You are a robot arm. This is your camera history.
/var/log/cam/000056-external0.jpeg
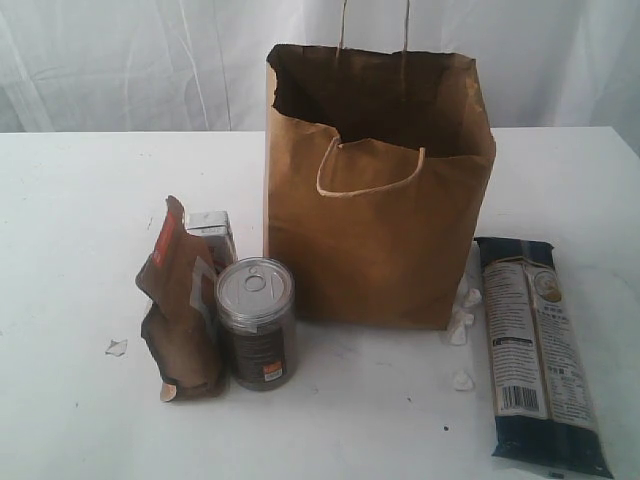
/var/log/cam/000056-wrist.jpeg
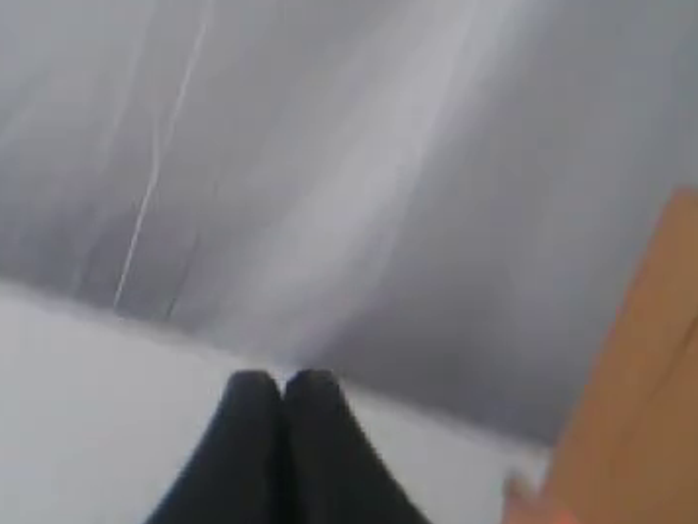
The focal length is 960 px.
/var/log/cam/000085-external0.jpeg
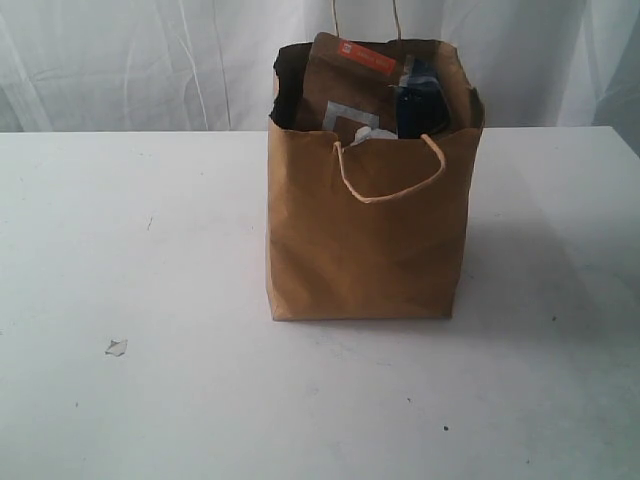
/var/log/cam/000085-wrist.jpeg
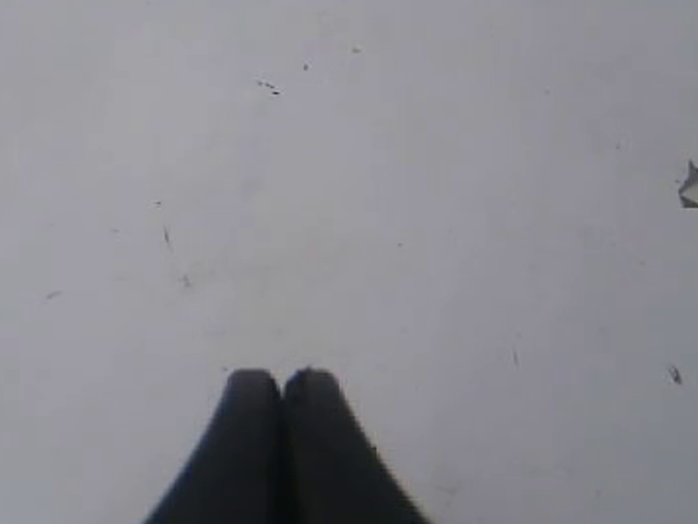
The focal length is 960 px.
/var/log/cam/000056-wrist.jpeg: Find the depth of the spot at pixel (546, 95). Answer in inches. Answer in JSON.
{"answer_in": 23.7}
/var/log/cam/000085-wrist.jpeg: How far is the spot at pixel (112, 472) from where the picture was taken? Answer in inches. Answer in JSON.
{"answer_in": 8.6}
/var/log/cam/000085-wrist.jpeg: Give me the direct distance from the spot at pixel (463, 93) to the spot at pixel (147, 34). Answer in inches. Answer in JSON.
{"answer_in": 4.0}
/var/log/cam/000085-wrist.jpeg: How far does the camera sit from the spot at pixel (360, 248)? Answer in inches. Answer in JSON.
{"answer_in": 10.4}
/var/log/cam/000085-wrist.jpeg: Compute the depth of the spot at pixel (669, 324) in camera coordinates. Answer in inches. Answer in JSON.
{"answer_in": 10.4}
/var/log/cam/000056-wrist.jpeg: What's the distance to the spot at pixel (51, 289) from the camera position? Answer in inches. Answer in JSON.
{"answer_in": 24.7}
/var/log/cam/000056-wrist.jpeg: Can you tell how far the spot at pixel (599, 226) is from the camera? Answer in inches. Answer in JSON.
{"answer_in": 25.3}
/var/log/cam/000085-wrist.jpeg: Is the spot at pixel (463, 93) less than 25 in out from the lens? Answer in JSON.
{"answer": true}
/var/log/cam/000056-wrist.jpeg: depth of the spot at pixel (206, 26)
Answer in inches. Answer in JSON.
{"answer_in": 22.4}
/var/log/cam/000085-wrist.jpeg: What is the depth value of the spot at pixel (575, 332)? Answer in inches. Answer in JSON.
{"answer_in": 10.1}
